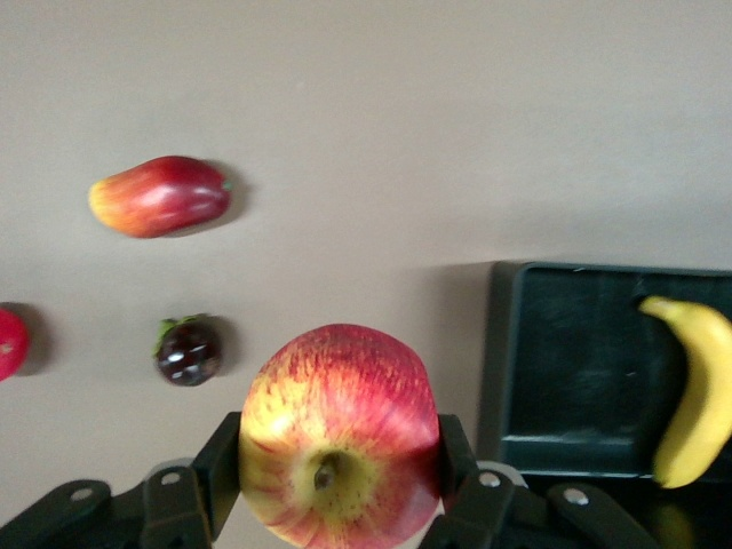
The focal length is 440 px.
* **the small dark fruit seen at <189, 350> physical width:** 6 cm.
* **depth to the small dark fruit seen at <189, 350>:** 39 cm.
